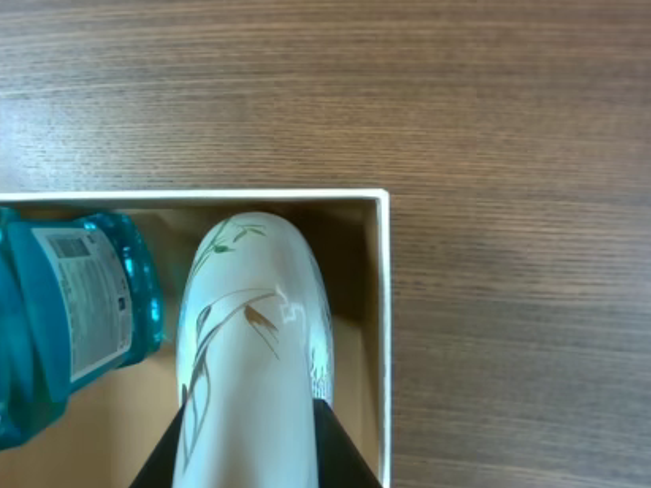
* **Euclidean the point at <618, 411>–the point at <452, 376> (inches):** 3.2
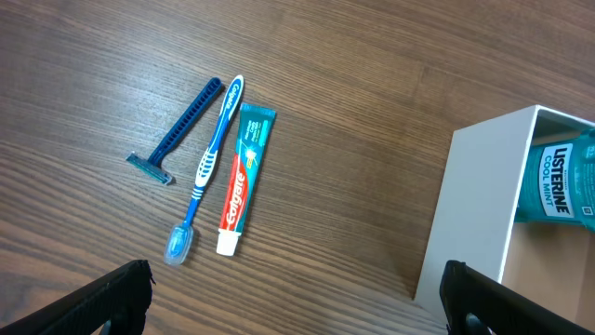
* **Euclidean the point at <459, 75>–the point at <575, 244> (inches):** 8.8
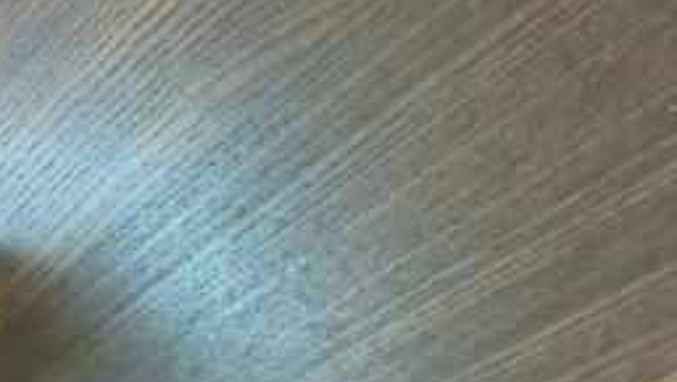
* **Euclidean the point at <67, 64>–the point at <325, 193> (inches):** 3.3
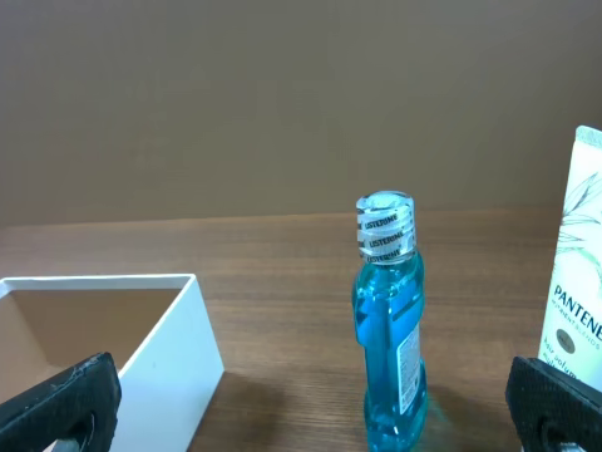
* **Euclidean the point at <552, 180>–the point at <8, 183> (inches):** 35.4
